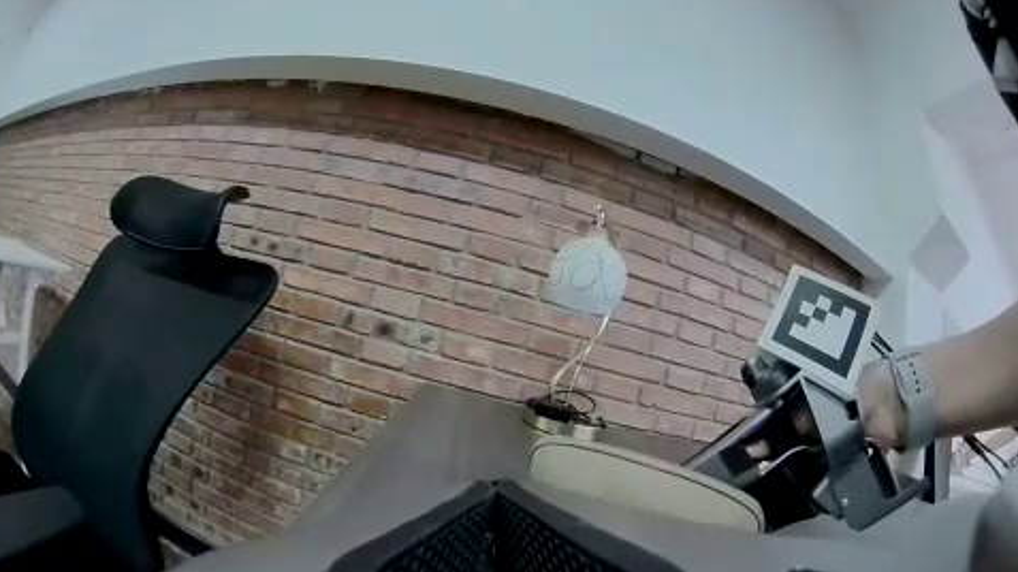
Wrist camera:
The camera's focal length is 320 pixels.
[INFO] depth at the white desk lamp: 49.5 cm.
